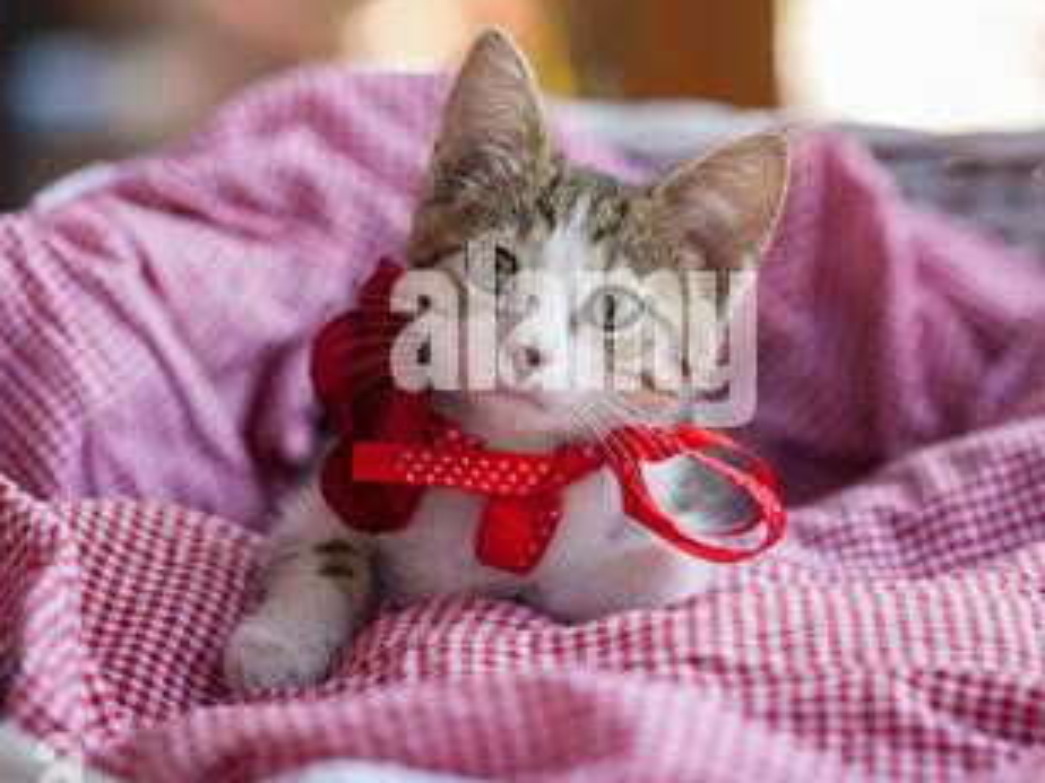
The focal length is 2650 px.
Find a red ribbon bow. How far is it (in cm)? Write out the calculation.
Pixel: (507, 479)
Opposite edges: (320, 405), (778, 537)
Size in the image = √((778 − 320)² + (537 − 405)²) = 477 px
Actual size ≈ 11.2 cm
Distance = focal length × actual size / size in the image = 2650 × 11.2 / 477 = 62.2 cm
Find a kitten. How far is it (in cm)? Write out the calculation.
Pixel: (558, 242)
Opposite edges: (300, 683), (741, 140)
Size in the image = √((741 − 300)² + (683 − 140)²) = 700 px
Actual size ≈ 16.7 cm
Distance = focal length × actual size / size in the image = 2650 × 16.7 / 700 = 63.2 cm
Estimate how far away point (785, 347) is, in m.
0.808
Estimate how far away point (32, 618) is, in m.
0.559
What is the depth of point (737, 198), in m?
0.636
